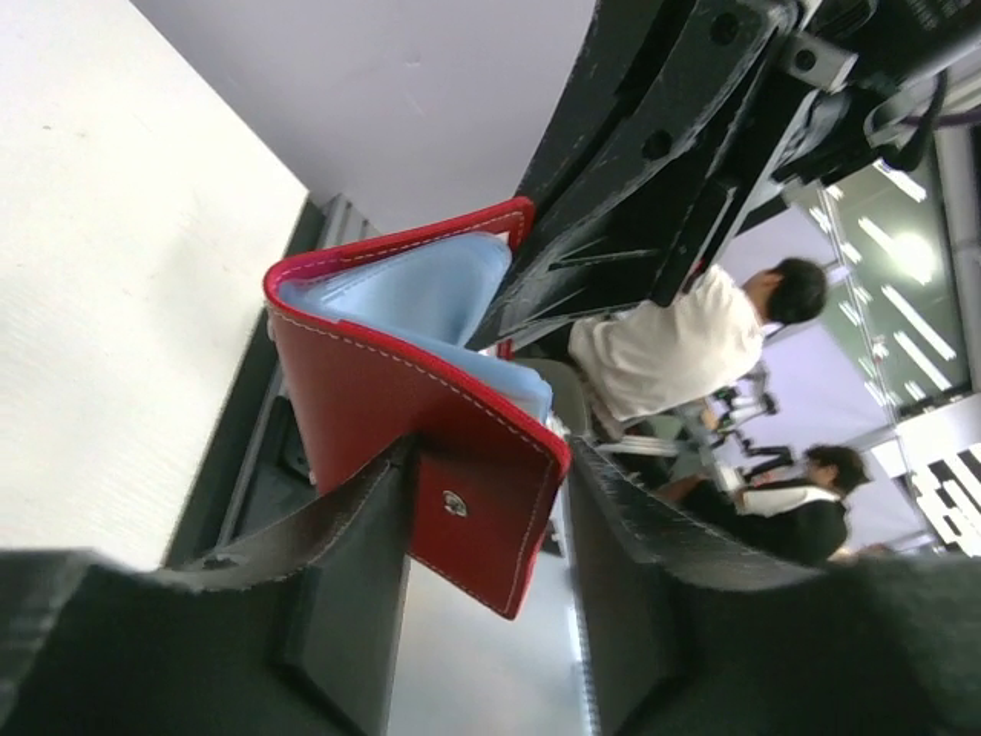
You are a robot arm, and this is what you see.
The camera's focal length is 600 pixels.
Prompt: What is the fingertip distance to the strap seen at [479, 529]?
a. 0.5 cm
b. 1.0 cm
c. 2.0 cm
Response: c. 2.0 cm

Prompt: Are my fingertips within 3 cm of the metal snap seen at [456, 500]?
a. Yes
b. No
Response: a. Yes

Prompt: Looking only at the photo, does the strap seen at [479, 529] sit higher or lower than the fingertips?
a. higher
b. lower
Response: b. lower

